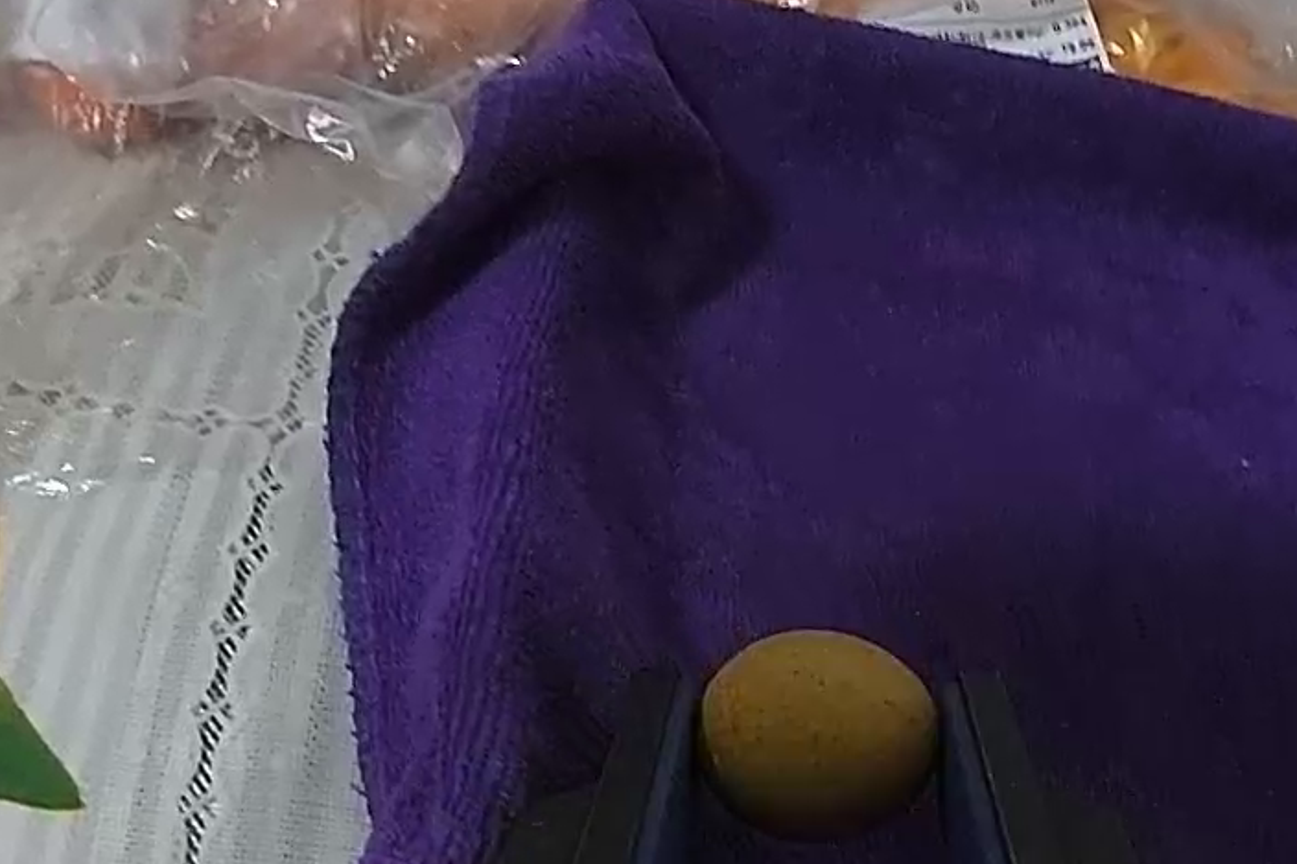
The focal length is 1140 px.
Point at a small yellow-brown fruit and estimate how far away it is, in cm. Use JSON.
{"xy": [820, 734], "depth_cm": 11.1}
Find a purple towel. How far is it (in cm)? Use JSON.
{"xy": [1203, 430], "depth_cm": 20.9}
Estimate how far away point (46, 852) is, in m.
0.116
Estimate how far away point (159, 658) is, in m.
0.139
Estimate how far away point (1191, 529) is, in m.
0.190
